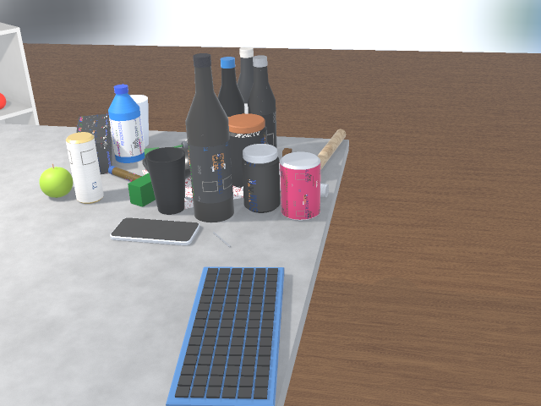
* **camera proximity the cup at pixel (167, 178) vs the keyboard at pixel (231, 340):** the keyboard
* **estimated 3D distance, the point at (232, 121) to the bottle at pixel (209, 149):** 0.2 meters
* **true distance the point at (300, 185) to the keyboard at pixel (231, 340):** 0.4 meters
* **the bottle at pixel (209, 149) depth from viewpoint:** 1.1 meters
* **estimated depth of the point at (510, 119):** 4.0 meters
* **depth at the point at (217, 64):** 5.4 meters
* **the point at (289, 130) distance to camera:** 4.0 meters
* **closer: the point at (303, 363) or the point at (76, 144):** the point at (76, 144)
